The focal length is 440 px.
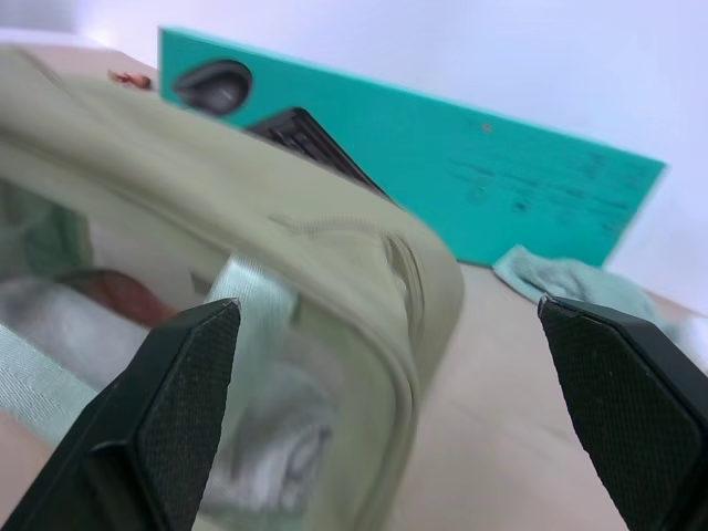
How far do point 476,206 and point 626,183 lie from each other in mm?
157

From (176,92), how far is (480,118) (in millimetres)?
274

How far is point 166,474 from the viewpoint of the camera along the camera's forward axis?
0.209 ft

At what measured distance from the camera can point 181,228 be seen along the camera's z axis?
11.8 cm

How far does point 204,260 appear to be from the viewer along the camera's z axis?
118 mm

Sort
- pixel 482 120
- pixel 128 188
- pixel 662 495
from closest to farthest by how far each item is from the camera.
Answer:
pixel 662 495, pixel 128 188, pixel 482 120

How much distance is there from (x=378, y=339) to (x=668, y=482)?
0.064m

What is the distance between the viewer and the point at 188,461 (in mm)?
71

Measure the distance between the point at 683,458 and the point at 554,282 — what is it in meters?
0.410

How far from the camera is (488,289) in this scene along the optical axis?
441 mm

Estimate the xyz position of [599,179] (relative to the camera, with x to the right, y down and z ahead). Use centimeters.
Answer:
(25.0, -8.7, 44.3)

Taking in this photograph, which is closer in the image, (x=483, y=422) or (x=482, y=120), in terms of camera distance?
(x=483, y=422)

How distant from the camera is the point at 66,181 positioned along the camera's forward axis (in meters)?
0.128

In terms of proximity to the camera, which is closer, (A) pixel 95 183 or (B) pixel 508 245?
(A) pixel 95 183

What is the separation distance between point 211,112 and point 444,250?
0.958 feet

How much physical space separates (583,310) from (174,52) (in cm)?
38.7

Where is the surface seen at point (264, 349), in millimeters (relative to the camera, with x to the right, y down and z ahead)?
(-23, 22, 113)

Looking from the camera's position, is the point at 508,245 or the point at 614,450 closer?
the point at 614,450

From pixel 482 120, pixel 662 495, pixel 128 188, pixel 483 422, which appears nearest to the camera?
pixel 662 495

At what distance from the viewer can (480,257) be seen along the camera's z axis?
47.2cm

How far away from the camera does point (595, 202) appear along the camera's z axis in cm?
45.4

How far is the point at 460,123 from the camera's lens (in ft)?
1.334

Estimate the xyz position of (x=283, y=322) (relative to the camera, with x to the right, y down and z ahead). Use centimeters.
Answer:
(-1.7, 1.4, 11.1)
